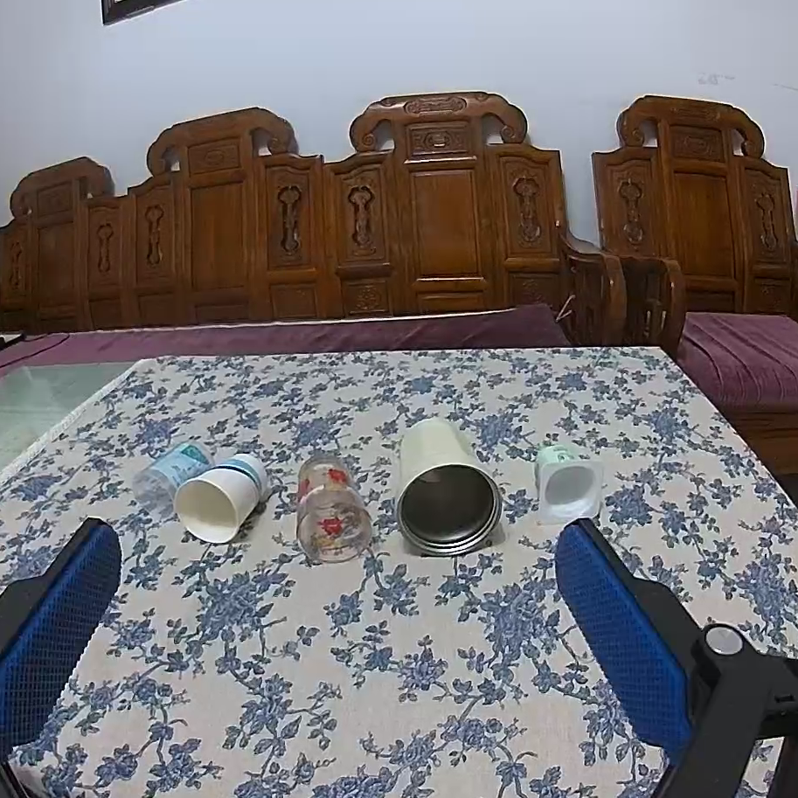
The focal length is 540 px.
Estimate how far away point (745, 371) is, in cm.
87.1
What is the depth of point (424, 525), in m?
0.465
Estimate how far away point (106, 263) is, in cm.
178.3
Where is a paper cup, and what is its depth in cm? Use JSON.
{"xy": [217, 503], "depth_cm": 48.5}
